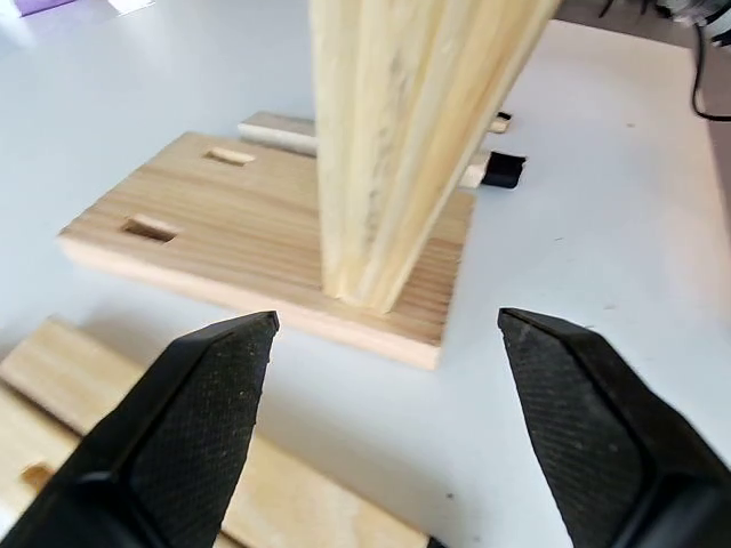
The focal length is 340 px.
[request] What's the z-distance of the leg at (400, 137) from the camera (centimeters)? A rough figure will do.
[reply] 10 centimeters
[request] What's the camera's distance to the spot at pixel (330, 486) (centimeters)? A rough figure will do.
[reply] 13 centimeters
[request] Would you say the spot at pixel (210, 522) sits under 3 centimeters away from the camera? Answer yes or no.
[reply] no
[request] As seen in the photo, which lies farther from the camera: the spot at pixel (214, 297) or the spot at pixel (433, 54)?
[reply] the spot at pixel (214, 297)
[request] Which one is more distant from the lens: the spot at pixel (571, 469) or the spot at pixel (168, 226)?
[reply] the spot at pixel (168, 226)
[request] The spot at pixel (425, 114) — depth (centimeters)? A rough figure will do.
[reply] 10 centimeters
